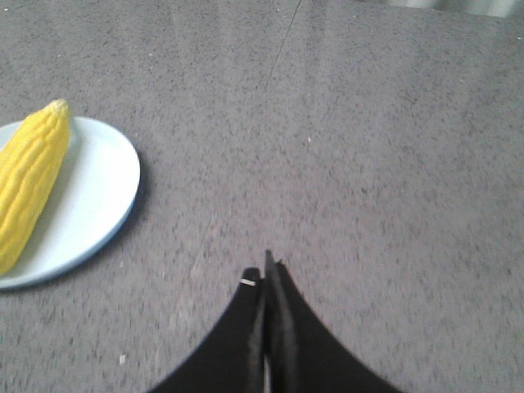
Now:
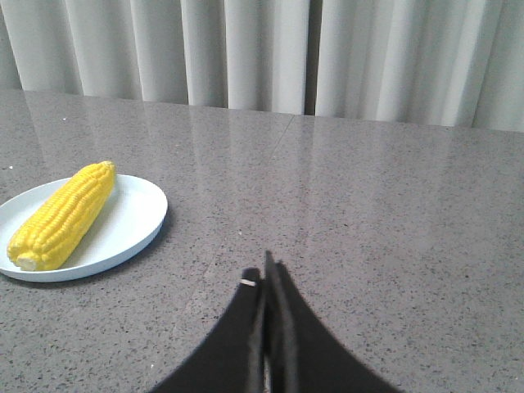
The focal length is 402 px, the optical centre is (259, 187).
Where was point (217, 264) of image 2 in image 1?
[206, 255]
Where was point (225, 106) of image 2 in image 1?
out of view
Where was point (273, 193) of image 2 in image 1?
[274, 138]
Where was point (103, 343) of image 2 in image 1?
[73, 378]
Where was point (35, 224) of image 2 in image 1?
out of view
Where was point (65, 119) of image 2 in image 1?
[6, 9]
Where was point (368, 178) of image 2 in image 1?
[393, 111]
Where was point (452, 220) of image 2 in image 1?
[495, 181]
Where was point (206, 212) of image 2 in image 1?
[191, 170]
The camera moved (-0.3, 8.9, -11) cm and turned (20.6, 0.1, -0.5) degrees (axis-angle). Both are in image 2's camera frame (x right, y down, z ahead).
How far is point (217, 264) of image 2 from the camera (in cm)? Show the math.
In image 1: (206, 255)
Lens distortion: small
Corrected for the turn = (206, 255) rotated by (-20.6, -0.1, 0.5) degrees = (196, 420)
Shift in y = 420 - 264 = 156 px
Pixels from centre = 420 - 187 = 233 px
Depth = (focal length * move down - pixels from centre * move ahead) / shift = (402 * 8.9 - 233 * (-11)) / 156 = (3577.8 - (-2563)) / 156 = 6140.8 / 156 = 39.4 cm
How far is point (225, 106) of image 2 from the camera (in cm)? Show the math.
In image 1: out of view, so can't triangulate
Estimated depth ≈ 85.8 cm
